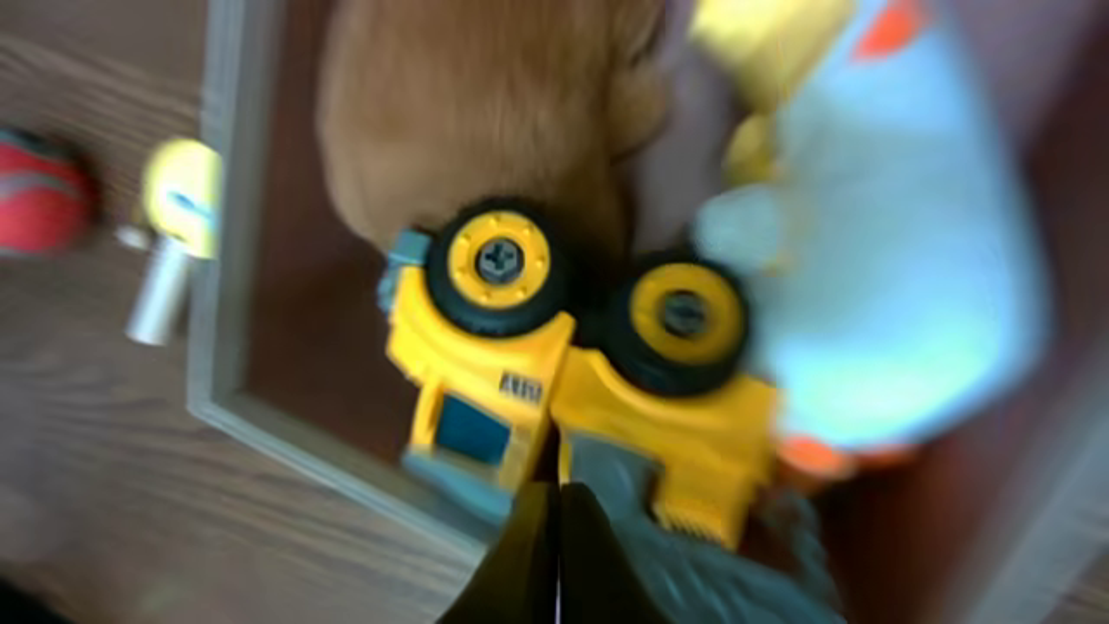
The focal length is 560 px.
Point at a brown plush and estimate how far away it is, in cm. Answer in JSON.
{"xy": [491, 96], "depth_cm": 13.3}
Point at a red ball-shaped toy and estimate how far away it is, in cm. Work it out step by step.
Pixel: (44, 182)
Endpoints: (45, 141), (45, 253)
Span in the image = 253 - 141 = 112 px
Real span ~ 5.1 cm
Distance from the camera = focal length * real span / span in the image = 560 * 5.1 / 112 = 25.5 cm
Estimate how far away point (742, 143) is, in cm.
14.5
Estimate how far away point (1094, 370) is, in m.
0.10
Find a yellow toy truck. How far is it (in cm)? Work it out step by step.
Pixel: (636, 387)
Endpoints: (387, 346), (773, 389)
Span in the image = sqrt((773 - 387)**2 + (389 - 346)**2) = 388 px
Real span ~ 8.8 cm
Distance from the camera = focal length * real span / span in the image = 560 * 8.8 / 388 = 12.7 cm
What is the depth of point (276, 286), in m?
0.16
